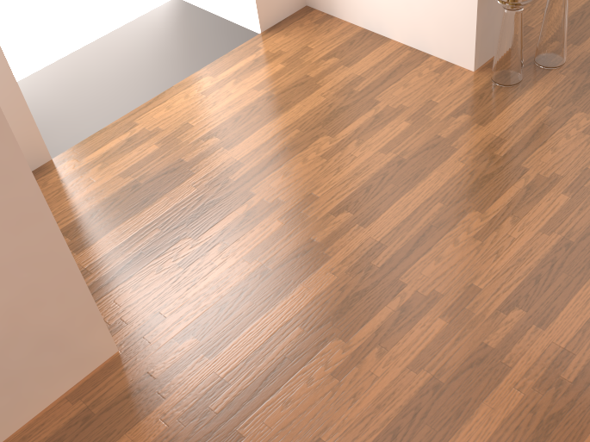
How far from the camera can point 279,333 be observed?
2643 mm

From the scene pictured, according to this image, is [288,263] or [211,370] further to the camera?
[288,263]

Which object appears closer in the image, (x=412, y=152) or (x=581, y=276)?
(x=581, y=276)

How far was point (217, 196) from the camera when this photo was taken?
3205 millimetres

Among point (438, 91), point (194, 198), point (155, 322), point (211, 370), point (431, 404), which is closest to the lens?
point (431, 404)

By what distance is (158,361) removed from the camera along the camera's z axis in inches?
103

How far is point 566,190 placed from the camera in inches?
117

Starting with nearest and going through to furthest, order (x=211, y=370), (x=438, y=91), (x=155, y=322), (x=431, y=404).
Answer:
(x=431, y=404)
(x=211, y=370)
(x=155, y=322)
(x=438, y=91)

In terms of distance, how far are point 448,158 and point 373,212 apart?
45 cm

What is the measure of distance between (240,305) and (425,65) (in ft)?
5.42

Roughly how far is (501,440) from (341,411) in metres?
0.50

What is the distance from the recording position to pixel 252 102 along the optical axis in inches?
144

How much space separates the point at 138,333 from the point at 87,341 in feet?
0.70

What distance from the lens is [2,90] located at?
321 centimetres

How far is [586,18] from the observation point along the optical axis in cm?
386

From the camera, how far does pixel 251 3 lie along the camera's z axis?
4.03 metres

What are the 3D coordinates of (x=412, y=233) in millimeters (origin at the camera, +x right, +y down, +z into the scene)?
(450, 50, 2908)

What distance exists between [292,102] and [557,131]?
1.22m

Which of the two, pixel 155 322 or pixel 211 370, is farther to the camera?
pixel 155 322

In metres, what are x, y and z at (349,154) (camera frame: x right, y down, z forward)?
(0.23, -0.29, 3.30)

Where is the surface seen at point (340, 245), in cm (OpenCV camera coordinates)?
(17, 10, 291)

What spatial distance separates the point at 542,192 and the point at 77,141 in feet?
8.83

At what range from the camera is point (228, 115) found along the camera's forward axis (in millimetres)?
3608
